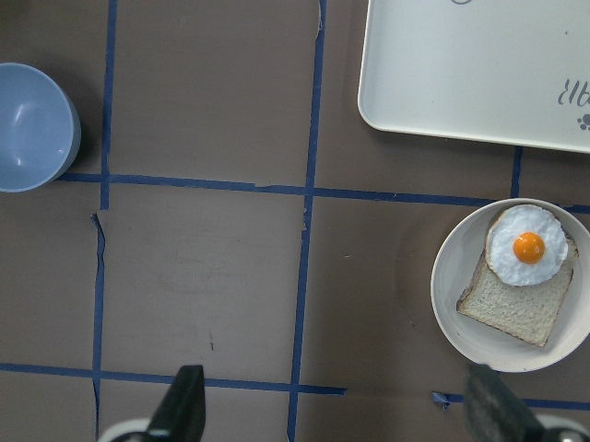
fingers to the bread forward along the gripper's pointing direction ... 32.2cm.
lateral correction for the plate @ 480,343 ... Right.
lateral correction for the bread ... Right.
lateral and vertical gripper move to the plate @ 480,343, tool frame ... Right 20.3cm / down 12.0cm.
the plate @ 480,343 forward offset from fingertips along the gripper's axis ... 33.1cm.
